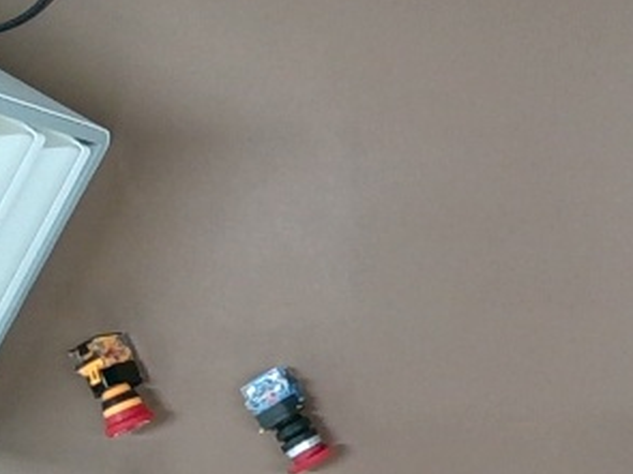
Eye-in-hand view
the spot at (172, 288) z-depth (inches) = 27
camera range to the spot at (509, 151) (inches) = 24
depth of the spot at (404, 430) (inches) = 25
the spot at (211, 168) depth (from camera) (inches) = 26
